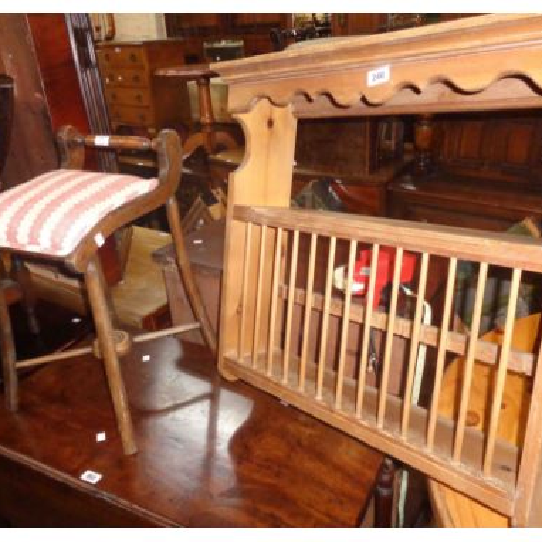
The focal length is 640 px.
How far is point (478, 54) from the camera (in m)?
0.890
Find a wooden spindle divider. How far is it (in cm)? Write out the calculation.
Pixel: (501, 371)
Opposite edges: (485, 474), (517, 268)
Span in the image = √((517 - 485)² + (474 - 268)²) = 208 px
True span ≈ 31.1 cm
Depth = focal length · true span / span in the image = 640 · 31.1 / 208 = 95.7 cm
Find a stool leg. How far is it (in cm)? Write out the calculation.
Pixel: (109, 355)
Opposite edges: (90, 261), (131, 454)
Span in the image = √((131 - 90)² + (454 - 261)²) = 197 px
True span ≈ 37.1 cm
Depth = focal length · true span / span in the image = 640 · 37.1 / 197 = 120.5 cm
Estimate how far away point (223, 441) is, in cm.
129.2
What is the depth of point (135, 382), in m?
1.487
